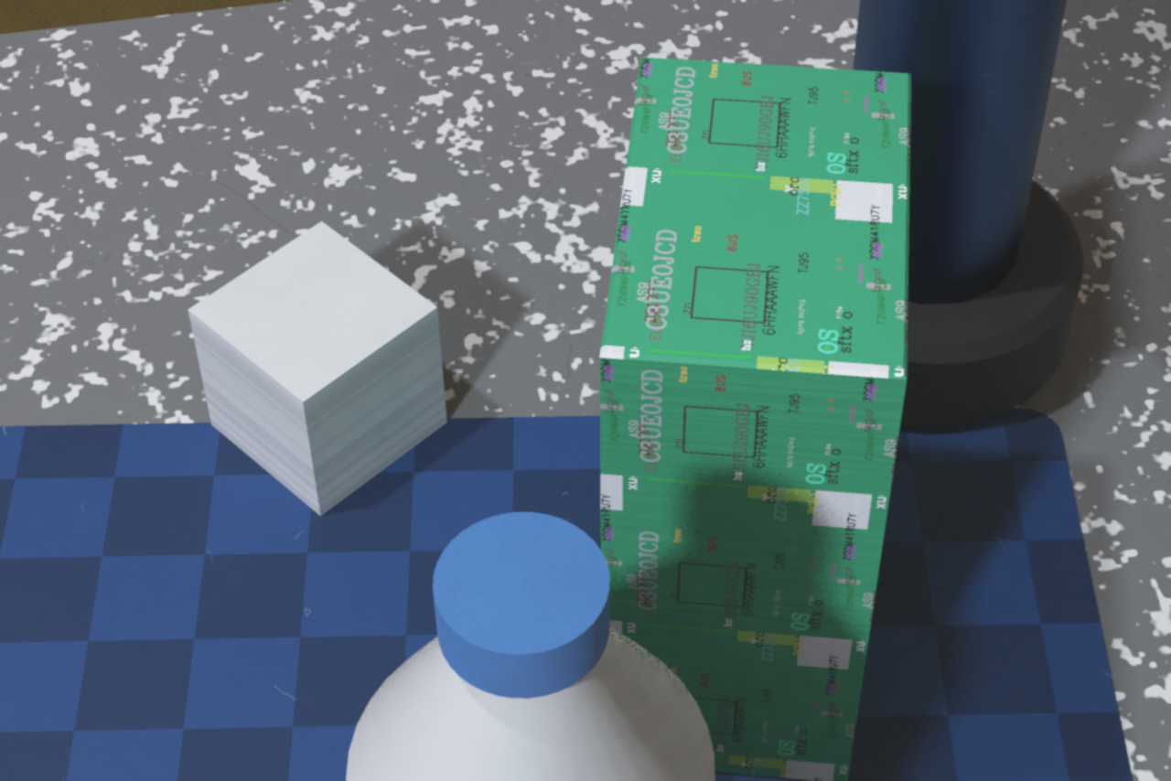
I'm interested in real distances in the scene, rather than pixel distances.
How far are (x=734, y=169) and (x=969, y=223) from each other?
13.7 cm

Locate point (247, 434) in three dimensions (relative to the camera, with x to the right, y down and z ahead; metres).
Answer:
(-0.097, 0.013, 0.642)

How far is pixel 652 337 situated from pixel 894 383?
5.1cm

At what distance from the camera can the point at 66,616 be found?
2.011 ft

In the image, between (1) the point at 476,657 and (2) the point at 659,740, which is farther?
(2) the point at 659,740

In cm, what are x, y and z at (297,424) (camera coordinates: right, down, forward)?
(-7.8, 0.9, 61.0)

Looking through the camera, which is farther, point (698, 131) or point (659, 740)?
point (698, 131)

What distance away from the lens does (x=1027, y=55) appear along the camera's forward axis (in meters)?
0.577

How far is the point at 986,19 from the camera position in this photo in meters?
0.563

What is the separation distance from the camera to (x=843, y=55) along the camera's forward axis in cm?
76.7

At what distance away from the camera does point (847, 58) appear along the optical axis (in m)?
0.766

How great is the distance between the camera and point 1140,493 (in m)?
0.639

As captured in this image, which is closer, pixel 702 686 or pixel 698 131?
pixel 698 131

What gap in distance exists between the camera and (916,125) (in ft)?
1.945

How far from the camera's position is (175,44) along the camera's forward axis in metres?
0.774

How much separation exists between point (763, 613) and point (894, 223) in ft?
0.324

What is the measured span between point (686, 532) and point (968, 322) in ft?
0.539

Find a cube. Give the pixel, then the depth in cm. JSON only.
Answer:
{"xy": [320, 366], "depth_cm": 60.7}
